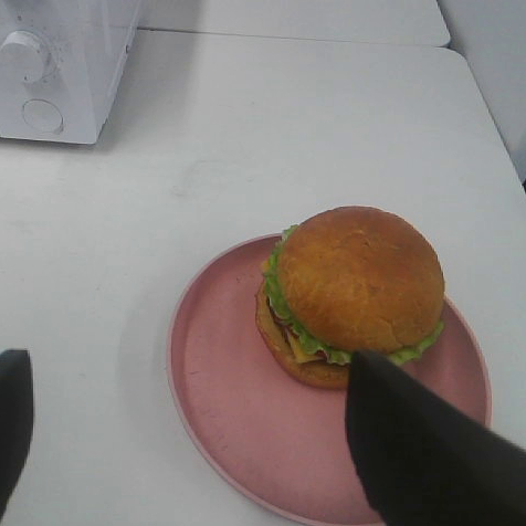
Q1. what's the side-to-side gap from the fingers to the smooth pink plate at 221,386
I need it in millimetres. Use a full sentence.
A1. The sideways correction needed to align the end effector with the smooth pink plate at 221,386 is 24 mm right.

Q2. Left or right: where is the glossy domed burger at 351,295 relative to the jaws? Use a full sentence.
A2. To grasp the glossy domed burger at 351,295, the jaws have to slide right.

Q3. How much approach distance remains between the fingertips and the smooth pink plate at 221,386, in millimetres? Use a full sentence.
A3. Along the tool axis, the smooth pink plate at 221,386 sits beyond the tool tip by 213 mm.

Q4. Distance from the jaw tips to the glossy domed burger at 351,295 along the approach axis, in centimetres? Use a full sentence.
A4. The glossy domed burger at 351,295 lies ahead of the gripper tips, along the gripper axis, by 18.0 cm.

